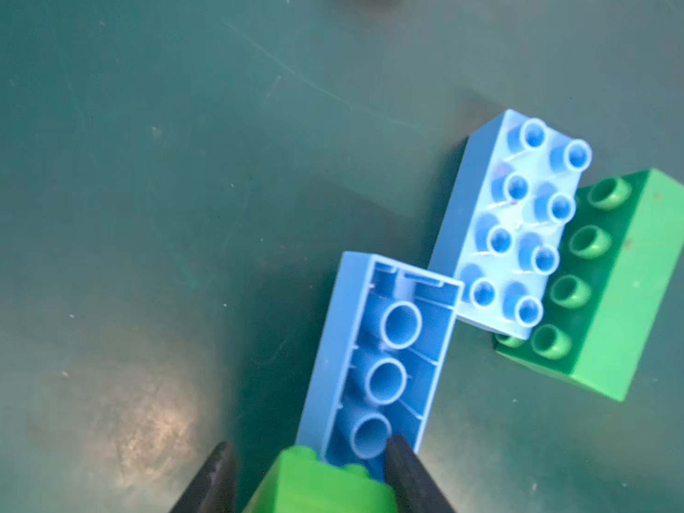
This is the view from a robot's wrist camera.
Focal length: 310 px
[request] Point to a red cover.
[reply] Not found.
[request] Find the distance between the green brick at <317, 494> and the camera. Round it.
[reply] 7 centimetres.
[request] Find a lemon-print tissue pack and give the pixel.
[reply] No lemon-print tissue pack in this image.
